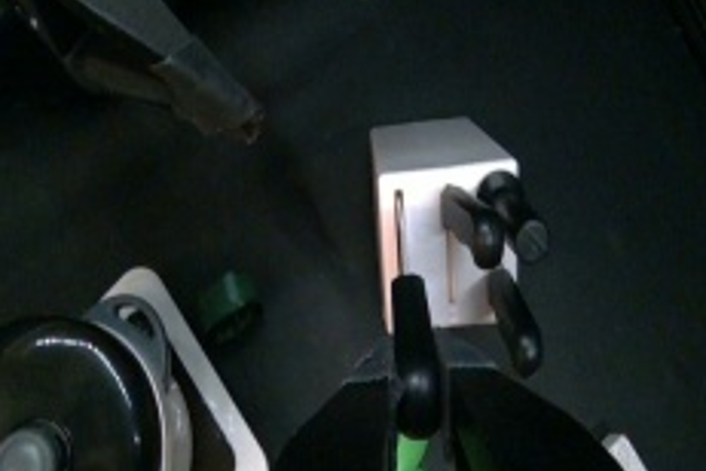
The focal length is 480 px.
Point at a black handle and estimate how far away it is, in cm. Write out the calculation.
Position in the image: (414, 371)
Edge pixels: (396, 358), (439, 357)
Apparent size = sqrt((439 - 396)^2 + (358 - 357)^2) = 43 px
Real size ≈ 1.1 cm
Distance from the camera = focal length * real size / apparent size = 480 * 1.1 / 43 = 12.3 cm
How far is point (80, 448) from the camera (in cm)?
24.3
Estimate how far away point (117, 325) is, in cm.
27.2
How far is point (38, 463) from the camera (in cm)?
22.7
